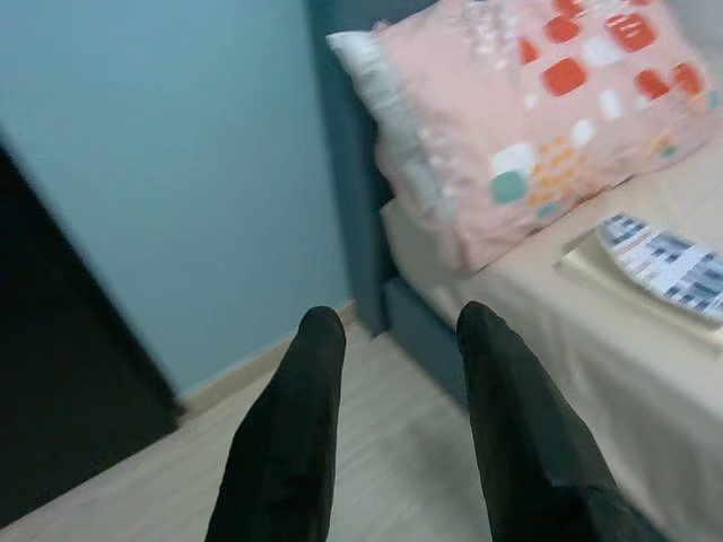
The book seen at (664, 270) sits 577 mm from the camera.
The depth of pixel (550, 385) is 76 mm.
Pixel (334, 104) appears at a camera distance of 751 mm.
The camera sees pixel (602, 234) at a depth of 624 mm.
